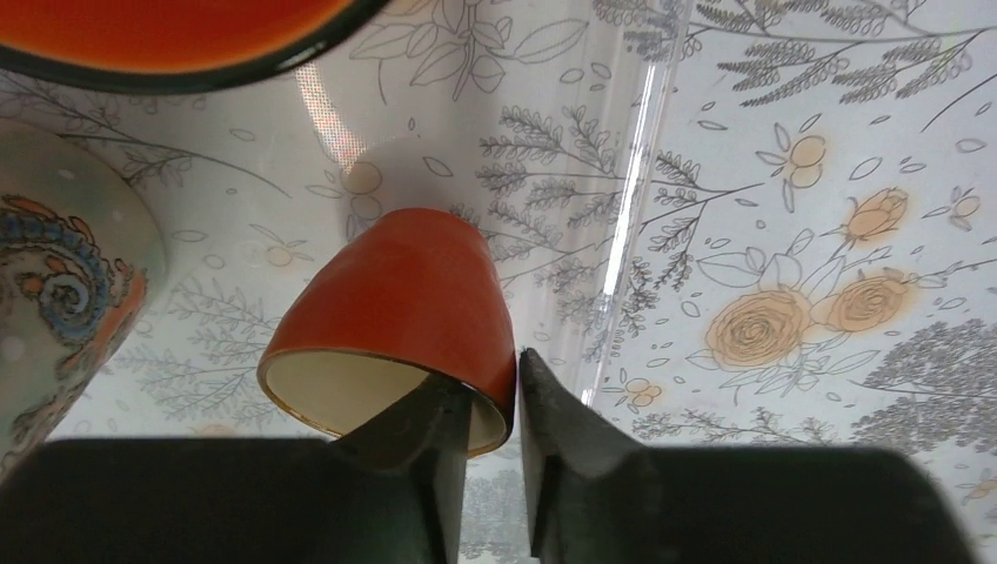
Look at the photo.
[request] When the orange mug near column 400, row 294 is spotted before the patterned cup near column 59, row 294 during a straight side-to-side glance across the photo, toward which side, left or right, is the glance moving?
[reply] Left.
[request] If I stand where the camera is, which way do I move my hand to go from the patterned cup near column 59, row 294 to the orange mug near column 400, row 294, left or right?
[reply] Right.
